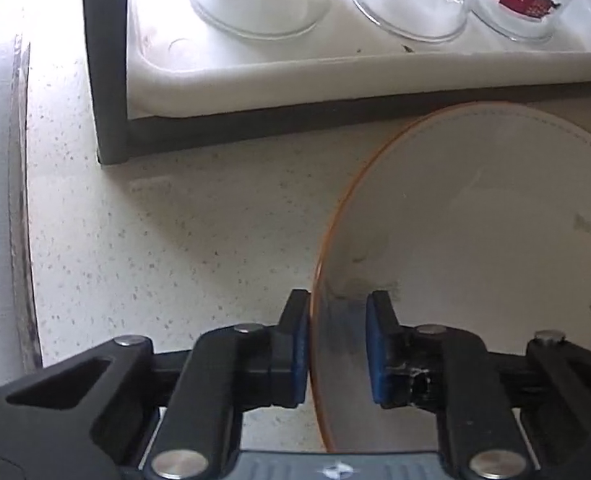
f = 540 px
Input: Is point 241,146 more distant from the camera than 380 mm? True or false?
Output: False
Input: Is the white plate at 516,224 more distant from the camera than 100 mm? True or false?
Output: True
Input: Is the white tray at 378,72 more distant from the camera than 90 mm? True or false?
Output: True
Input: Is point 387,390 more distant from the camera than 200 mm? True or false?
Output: False
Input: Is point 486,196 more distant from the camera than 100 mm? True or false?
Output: True
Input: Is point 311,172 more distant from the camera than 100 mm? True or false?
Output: True
